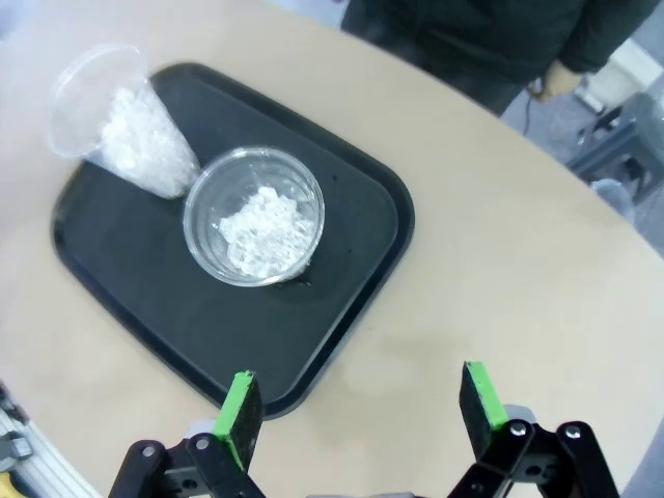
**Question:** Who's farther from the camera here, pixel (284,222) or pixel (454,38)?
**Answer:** Pixel (454,38).

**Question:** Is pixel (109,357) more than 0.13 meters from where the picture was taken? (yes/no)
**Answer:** Yes.

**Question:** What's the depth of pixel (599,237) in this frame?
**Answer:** Approx. 0.333 meters.

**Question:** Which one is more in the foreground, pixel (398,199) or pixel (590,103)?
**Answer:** Pixel (398,199).

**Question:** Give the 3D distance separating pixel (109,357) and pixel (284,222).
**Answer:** Approx. 0.237 meters.

